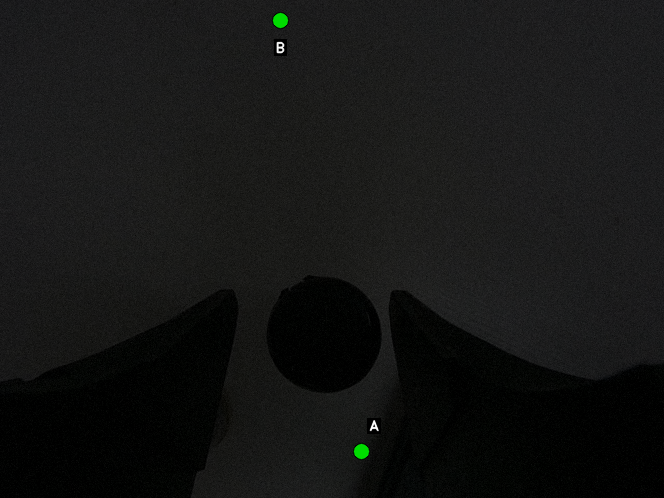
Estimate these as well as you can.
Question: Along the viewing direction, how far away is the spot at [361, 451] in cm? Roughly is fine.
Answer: Its depth is about 24 centimeters.

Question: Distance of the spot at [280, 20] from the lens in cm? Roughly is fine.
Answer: The camera is 28 centimeters from the spot at [280, 20].

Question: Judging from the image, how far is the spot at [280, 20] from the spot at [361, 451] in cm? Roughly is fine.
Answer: About 29 centimeters apart.

